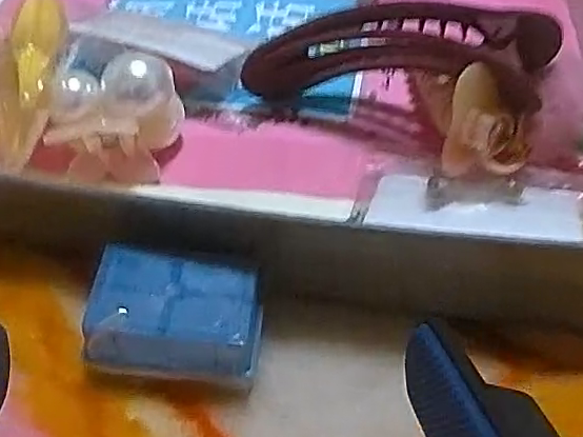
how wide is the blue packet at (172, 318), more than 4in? no
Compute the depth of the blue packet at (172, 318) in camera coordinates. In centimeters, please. Close to 15.2cm.
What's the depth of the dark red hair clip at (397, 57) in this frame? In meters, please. Roughly 0.196m from the viewpoint.
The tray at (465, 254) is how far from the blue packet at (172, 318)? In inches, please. That's roughly 2.8in.
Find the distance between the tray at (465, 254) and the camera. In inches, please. That's 5.6in.
